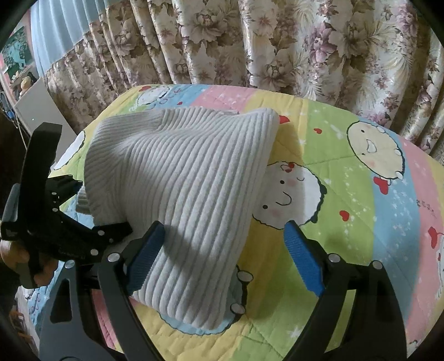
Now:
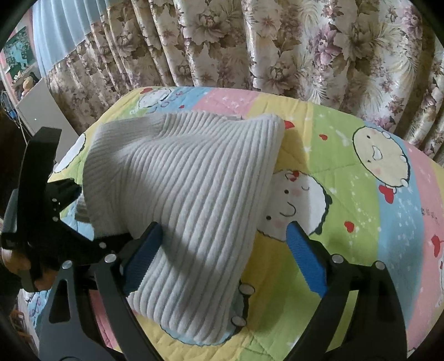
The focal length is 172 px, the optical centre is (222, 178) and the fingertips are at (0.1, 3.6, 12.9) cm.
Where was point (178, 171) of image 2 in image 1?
[176, 160]
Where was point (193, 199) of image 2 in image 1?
[190, 185]
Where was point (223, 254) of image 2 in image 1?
[219, 237]
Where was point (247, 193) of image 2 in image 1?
[242, 181]
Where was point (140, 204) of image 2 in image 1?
[139, 193]
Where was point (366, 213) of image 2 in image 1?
[361, 203]
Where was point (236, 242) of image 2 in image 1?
[231, 226]
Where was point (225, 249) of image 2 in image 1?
[221, 232]
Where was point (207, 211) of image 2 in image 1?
[204, 195]
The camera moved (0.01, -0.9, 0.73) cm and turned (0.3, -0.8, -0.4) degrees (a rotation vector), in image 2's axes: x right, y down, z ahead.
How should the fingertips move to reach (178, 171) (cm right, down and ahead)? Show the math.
Same point in image 1: (176, 160)
Lens distortion: small
Corrected for the turn = (176, 160) rotated by (-0.3, 0.8, 0.4) degrees = (179, 161)
Shift in y = 161 - 171 = -10 px
Pixels from centre = 161 - 178 = -17 px
Depth = (focal length · move down - pixels from centre · move ahead) / shift = (172 · (-0.9) - (-17) · 0.73) / (-10) = (-154.8 - (-12.41)) / (-10) = -142.39 / (-10) = 14.2 cm
Right of the camera = (x - centre x) · depth / focal length = (178 - 222) · 14.2 / 172 = -3.6 cm
Down from the camera = (y - centre y) · depth / focal length = (171 - 178) · 14.2 / 172 = -0.6 cm
From the fingertips = (right, down, depth) - fingertips = (-3.6, -0.6, 14.2) - (0.1, 3.6, 12.9) = (-3.7, -4.2, 1.3) cm
Between the fingers? no
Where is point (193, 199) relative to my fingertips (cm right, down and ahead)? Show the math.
Same point in image 1: (190, 185)
Lens distortion: small
Corrected for the turn = (190, 185) rotated by (-0.3, 0.8, 0.4) degrees = (192, 186)
Shift in y = 186 - 199 = -13 px
Pixels from centre = 186 - 178 = 8 px
Depth = (focal length · move down - pixels from centre · move ahead) / shift = (172 · (-0.9) - 8 · 0.73) / (-13) = (-154.8 - 5.84) / (-13) = -160.64 / (-13) = 12.4 cm
Right of the camera = (x - centre x) · depth / focal length = (193 - 222) · 12.4 / 172 = -2.1 cm
Down from the camera = (y - centre y) · depth / focal length = (199 - 178) · 12.4 / 172 = 1.5 cm
From the fingertips = (right, down, depth) - fingertips = (-2.1, 1.5, 12.4) - (0.1, 3.6, 12.9) = (-2.2, -2.1, -0.5) cm
Between the fingers? no
